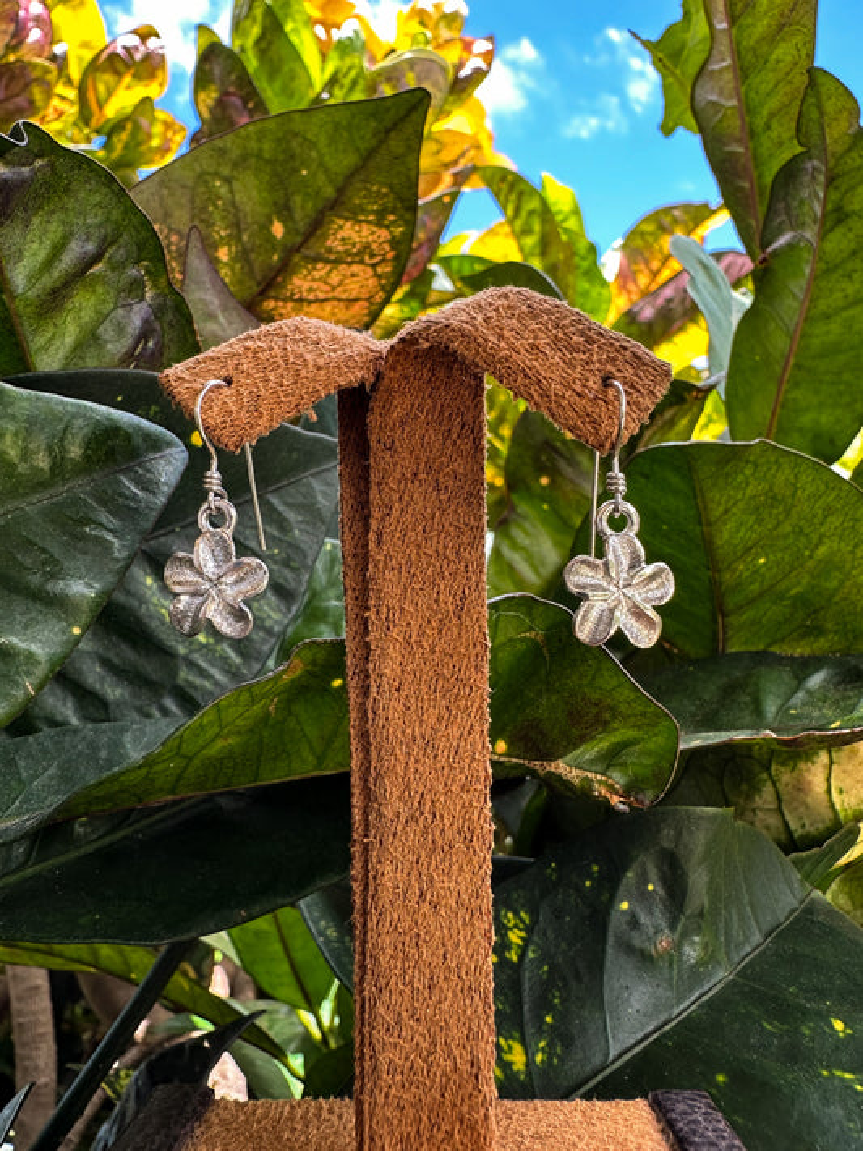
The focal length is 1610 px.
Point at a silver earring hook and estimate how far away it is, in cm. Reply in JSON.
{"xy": [614, 470], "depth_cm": 17.1}
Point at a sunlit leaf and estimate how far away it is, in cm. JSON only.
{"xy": [305, 211], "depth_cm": 28.7}
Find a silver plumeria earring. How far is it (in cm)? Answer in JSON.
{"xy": [619, 565], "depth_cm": 17.3}
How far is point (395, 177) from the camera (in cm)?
27.5
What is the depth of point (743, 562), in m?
0.24
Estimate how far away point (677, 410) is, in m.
0.29
